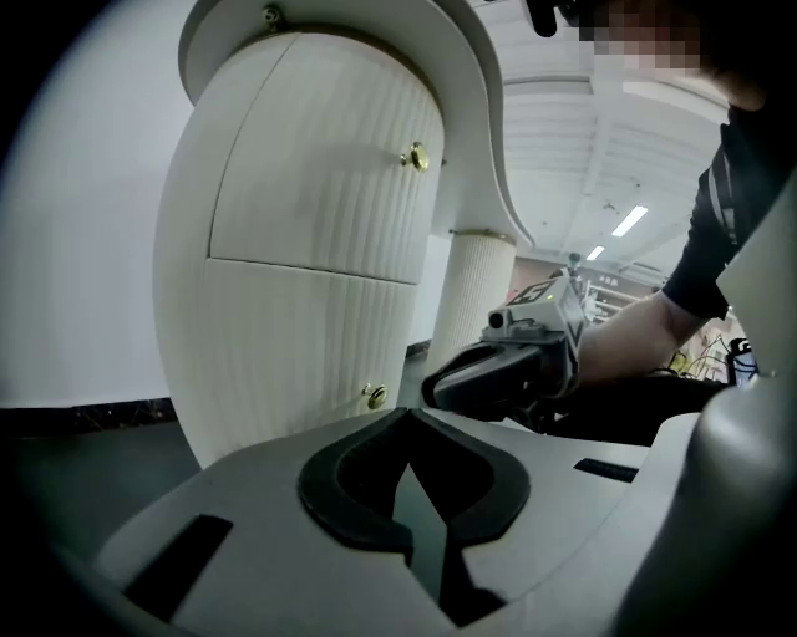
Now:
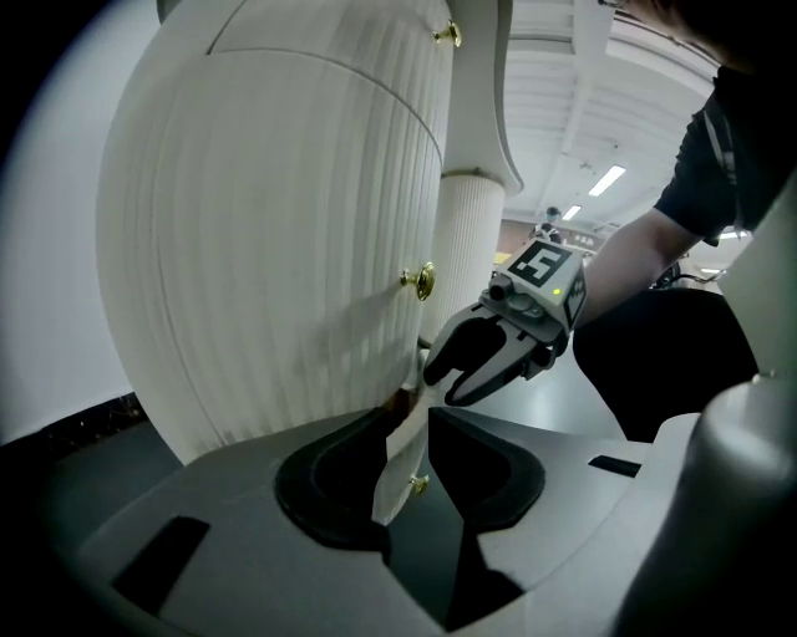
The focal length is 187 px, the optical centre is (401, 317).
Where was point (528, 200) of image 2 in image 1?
[552, 240]
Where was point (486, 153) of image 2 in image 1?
[494, 216]
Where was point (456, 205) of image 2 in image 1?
[465, 264]
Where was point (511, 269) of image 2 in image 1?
moved
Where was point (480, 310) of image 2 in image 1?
moved
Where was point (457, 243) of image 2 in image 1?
[464, 300]
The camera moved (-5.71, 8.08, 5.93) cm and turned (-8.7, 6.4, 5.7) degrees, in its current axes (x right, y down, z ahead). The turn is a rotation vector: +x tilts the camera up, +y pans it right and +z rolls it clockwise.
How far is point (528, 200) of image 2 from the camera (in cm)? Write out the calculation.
In image 1: (552, 240)
Lens distortion: too large to triangulate
Estimated depth ≈ 386.4 cm
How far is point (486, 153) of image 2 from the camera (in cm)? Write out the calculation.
In image 1: (494, 216)
Lens distortion: too large to triangulate
Estimated depth ≈ 44.5 cm
